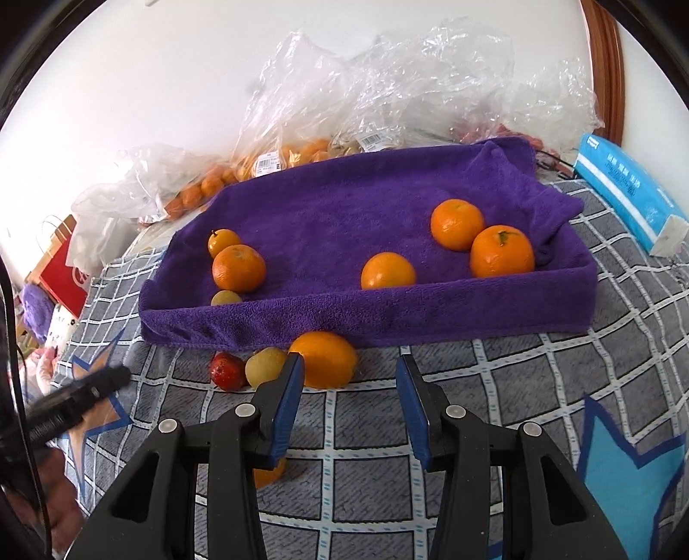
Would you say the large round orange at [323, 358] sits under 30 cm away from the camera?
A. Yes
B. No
A.

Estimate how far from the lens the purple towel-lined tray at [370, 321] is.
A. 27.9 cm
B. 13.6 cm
B.

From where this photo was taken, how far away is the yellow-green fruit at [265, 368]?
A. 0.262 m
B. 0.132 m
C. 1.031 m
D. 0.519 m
B.

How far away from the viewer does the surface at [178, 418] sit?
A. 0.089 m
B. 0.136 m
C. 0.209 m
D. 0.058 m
B.

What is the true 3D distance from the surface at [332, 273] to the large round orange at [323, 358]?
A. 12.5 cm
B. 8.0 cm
B.

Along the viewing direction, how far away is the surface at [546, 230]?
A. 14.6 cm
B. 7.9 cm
A.

